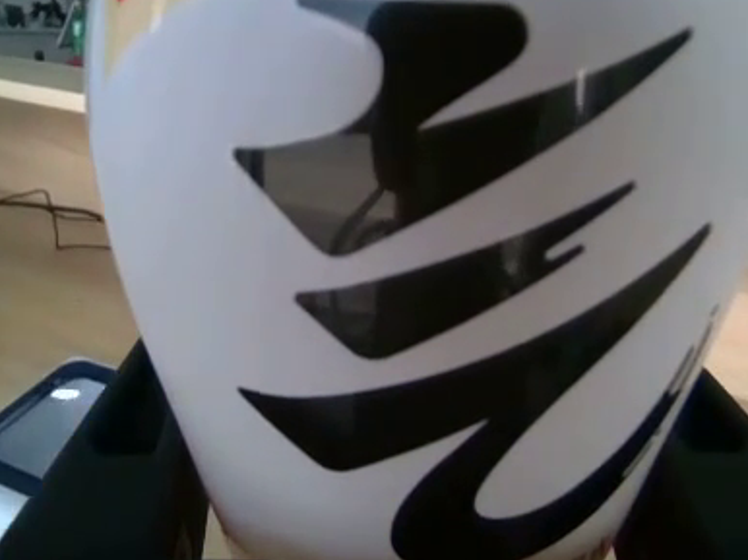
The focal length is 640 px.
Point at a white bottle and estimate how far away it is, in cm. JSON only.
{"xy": [433, 272], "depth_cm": 5.6}
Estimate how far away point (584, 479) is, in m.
0.07
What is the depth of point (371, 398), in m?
0.06
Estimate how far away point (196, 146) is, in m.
0.06
